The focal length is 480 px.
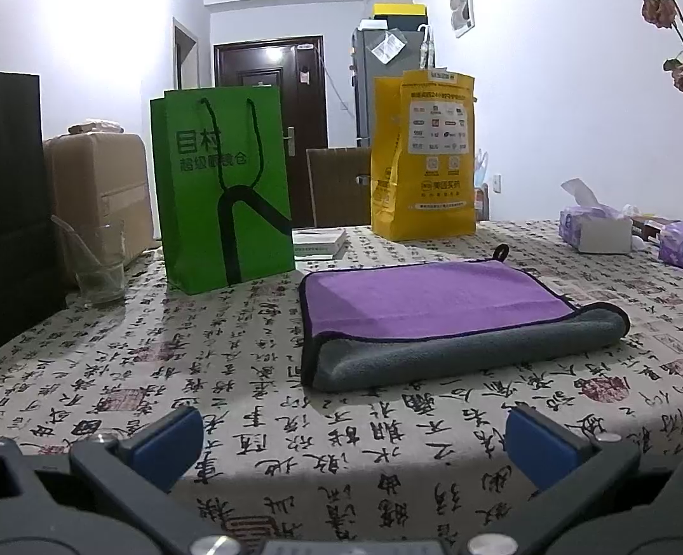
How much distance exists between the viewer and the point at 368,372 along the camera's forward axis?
352 millimetres

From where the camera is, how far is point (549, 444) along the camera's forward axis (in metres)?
0.11

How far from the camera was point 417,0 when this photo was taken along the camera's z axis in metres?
3.47

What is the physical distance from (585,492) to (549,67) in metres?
1.83

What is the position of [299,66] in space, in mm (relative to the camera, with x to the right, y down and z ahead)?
(-462, -2275, 4765)

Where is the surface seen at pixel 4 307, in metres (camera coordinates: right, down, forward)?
(-0.401, 0.032, 0.461)

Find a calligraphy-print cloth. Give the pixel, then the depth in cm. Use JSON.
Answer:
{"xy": [232, 379], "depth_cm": 37.9}

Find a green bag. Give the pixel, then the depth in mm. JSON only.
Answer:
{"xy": [225, 188], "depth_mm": 618}

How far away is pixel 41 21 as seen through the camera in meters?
2.51

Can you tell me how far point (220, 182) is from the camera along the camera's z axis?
611mm

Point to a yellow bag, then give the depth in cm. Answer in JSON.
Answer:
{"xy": [422, 157], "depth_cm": 80.9}

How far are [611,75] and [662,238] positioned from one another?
78.7 centimetres

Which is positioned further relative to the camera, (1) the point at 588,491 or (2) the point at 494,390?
(2) the point at 494,390

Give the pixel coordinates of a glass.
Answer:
(101, 265)

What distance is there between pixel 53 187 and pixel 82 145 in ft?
0.24

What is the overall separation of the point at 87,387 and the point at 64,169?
15.12 inches

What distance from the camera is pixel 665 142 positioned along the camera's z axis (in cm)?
95.8

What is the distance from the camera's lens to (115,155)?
0.69 metres

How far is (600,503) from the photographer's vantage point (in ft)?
0.22

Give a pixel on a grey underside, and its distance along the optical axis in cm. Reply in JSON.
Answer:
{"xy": [464, 356], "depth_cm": 36.6}

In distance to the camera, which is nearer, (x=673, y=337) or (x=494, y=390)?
(x=494, y=390)

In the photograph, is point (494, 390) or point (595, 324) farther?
point (595, 324)
